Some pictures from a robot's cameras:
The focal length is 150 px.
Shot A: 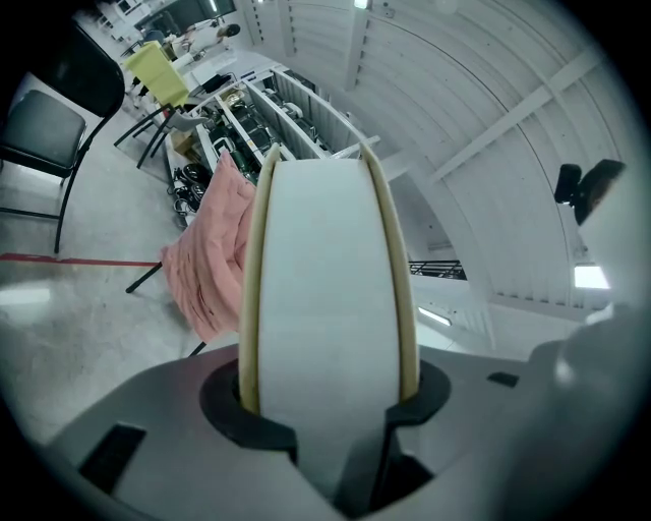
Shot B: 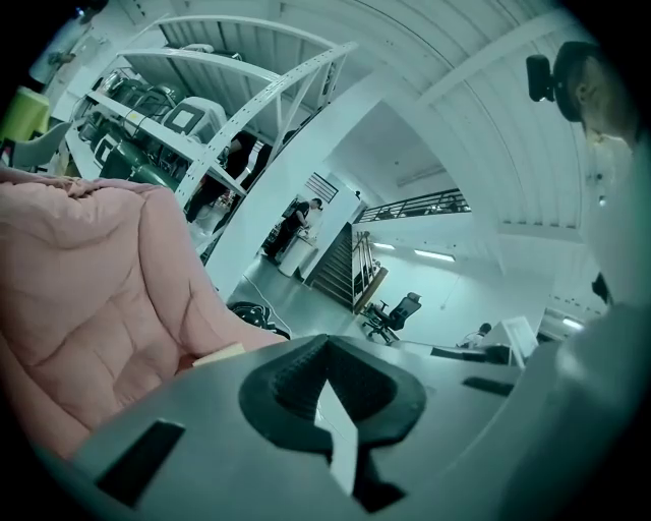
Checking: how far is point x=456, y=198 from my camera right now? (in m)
About 2.99 meters.
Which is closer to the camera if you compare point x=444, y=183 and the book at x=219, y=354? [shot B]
The book at x=219, y=354.
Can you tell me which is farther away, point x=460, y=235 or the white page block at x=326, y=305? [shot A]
Point x=460, y=235.
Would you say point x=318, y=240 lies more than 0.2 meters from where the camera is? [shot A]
No.
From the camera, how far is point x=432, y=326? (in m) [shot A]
About 3.62 meters.
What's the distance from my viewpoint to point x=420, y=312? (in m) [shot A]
About 4.31 meters.
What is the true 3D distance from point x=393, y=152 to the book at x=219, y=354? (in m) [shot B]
About 7.24 meters.
